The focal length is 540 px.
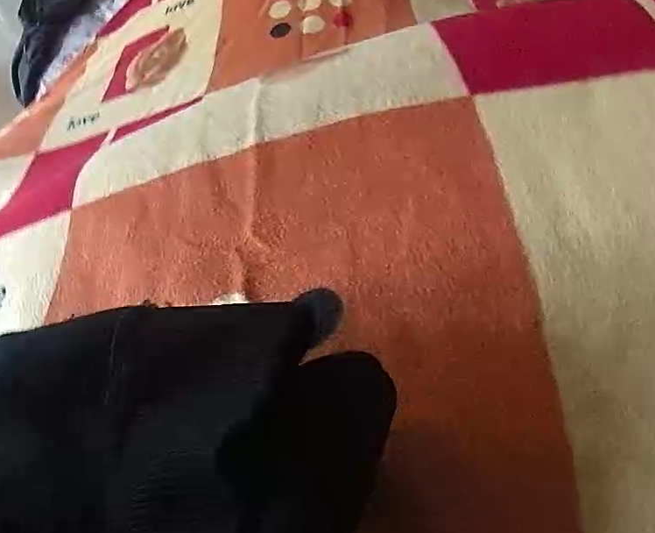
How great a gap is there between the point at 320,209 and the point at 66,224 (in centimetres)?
17.9

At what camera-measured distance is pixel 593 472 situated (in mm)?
121

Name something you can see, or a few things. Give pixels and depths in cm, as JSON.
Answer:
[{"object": "pants", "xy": [137, 465], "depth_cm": 10.3}]

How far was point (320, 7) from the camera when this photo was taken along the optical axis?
0.651 m

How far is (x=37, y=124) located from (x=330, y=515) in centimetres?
82.0

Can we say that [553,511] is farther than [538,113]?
No

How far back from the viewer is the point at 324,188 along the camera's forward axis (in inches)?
10.13

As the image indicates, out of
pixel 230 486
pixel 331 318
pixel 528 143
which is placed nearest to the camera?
pixel 230 486

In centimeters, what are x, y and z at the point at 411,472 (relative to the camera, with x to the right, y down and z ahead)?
(2.4, 5.4, 13.8)

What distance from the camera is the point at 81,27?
959 millimetres

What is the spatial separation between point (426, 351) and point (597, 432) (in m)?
0.063

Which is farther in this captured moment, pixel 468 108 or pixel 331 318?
pixel 468 108

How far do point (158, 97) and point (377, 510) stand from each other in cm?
63.0

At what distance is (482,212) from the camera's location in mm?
217

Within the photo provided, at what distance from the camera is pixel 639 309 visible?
0.159 meters

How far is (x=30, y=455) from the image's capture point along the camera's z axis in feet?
0.410

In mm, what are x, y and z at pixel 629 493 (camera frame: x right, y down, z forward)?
(79, 48, 112)

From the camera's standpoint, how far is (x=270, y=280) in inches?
9.16
